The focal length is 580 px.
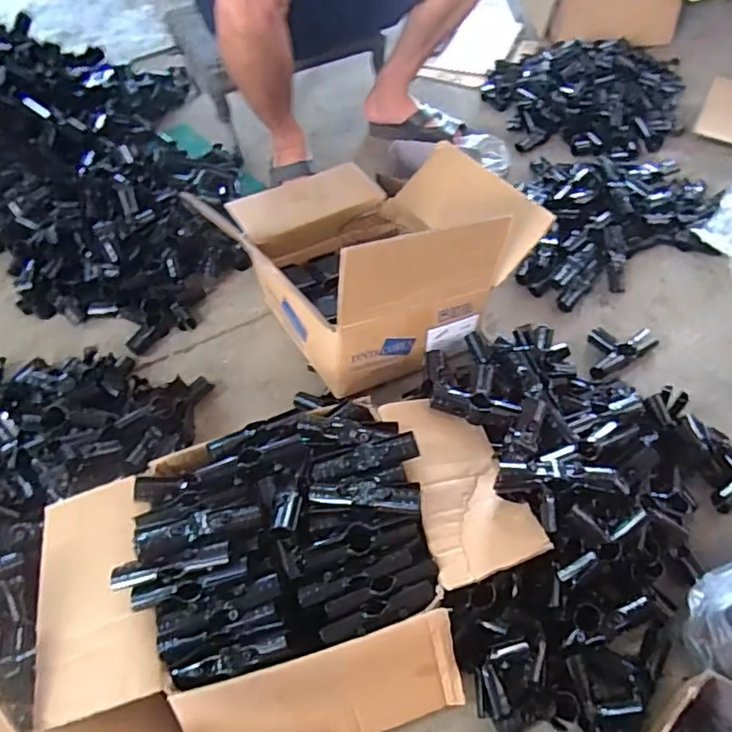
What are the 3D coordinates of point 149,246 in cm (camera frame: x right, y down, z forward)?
(-41.2, -22.8, 115.3)

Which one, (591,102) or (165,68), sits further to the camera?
(165,68)

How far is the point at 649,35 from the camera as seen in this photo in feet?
5.463

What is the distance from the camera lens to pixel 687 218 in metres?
1.174

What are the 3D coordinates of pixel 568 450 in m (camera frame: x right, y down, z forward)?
(0.251, 0.105, 0.699)

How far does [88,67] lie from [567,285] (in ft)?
4.513

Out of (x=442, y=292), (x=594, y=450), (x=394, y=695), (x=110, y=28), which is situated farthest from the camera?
(x=110, y=28)

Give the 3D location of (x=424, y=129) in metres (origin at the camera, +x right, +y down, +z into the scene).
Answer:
(0.143, -0.568, 1.417)

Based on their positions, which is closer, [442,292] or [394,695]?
[394,695]

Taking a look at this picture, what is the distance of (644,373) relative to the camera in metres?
0.962

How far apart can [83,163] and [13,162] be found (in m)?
0.139

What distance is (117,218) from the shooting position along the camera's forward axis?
1181 mm

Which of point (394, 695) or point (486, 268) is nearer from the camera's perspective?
point (394, 695)

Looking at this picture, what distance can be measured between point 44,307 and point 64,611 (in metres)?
0.698

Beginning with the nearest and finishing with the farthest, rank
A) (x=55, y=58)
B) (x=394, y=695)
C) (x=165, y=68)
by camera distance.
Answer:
(x=394, y=695)
(x=55, y=58)
(x=165, y=68)

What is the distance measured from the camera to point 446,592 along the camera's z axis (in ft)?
2.100

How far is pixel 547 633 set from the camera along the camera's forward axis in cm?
68.3

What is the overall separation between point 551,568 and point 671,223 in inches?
32.20

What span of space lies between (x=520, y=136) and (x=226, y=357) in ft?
3.003

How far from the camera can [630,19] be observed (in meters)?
1.648

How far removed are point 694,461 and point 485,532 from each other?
333mm

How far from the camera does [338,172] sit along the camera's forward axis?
115.8 cm

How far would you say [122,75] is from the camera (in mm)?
1620
